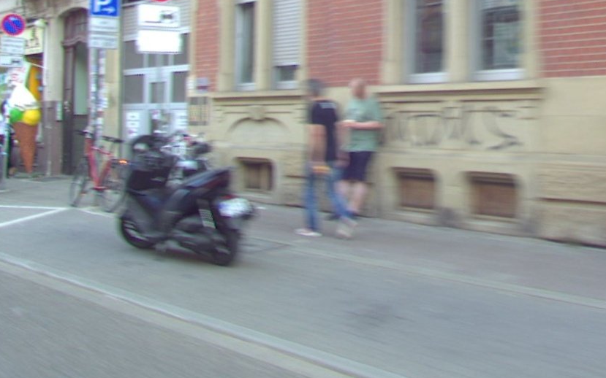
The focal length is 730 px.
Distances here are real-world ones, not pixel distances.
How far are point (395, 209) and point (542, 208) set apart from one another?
230cm

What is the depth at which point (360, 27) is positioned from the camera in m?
9.74

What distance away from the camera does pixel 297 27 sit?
11.3m

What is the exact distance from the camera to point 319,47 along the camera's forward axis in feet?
34.7

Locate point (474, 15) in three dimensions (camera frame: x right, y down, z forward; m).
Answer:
(2.06, -2.02, 8.45)

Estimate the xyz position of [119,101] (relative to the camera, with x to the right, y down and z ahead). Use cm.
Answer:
(-365, -177, 1580)

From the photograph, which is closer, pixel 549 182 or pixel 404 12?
pixel 549 182

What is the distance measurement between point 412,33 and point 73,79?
10.7 metres

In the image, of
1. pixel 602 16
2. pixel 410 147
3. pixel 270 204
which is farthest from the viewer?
pixel 270 204

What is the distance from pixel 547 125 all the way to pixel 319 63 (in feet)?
13.3

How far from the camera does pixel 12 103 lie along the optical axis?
17.3 meters

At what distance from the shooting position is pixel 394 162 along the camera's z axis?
926cm

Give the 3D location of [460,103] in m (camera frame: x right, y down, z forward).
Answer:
(1.86, -0.97, 8.43)

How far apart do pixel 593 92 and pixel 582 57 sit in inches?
15.8

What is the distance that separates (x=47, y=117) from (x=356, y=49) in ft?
33.8

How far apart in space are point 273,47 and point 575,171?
5.92 metres

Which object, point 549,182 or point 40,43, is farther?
point 40,43

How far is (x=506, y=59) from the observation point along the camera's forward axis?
28.1 feet

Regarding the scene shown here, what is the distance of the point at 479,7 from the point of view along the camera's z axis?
8.43m

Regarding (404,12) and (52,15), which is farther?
(52,15)

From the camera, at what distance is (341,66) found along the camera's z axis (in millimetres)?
10065

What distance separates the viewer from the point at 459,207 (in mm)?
8507

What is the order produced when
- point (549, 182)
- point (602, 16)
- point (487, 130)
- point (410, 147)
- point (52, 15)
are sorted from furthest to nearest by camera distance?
point (52, 15), point (410, 147), point (487, 130), point (549, 182), point (602, 16)
